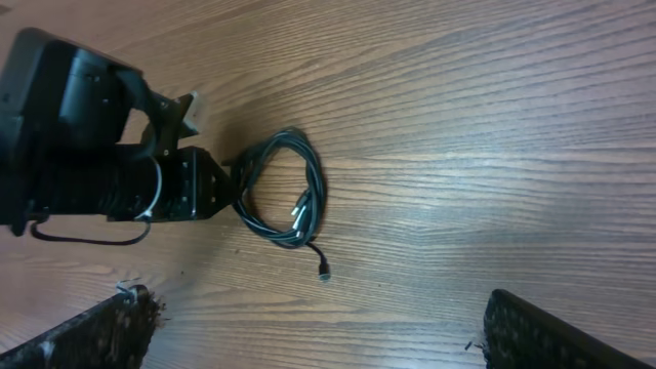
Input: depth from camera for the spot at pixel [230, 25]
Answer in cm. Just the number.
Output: 45.5
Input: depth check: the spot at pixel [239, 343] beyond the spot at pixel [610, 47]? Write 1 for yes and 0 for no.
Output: 1
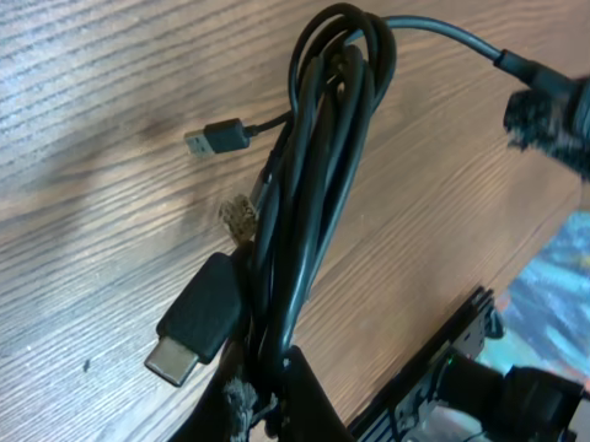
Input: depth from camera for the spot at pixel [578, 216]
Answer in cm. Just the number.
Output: 87.6
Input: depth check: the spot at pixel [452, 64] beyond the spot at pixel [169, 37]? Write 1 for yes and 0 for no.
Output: 1
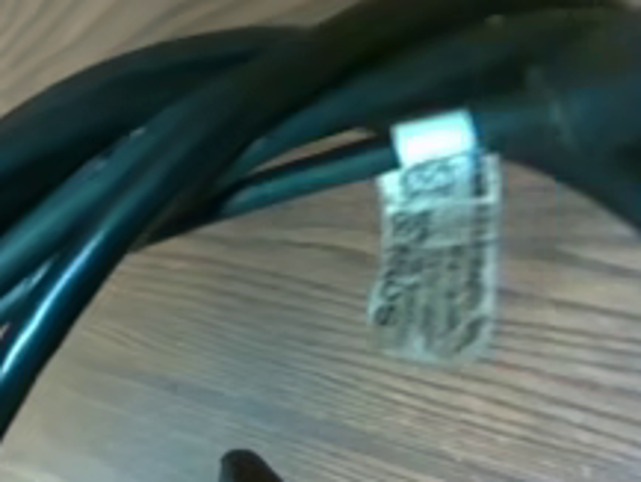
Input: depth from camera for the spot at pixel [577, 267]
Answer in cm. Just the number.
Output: 26.3
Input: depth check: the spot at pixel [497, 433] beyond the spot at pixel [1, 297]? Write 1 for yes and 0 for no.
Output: 1
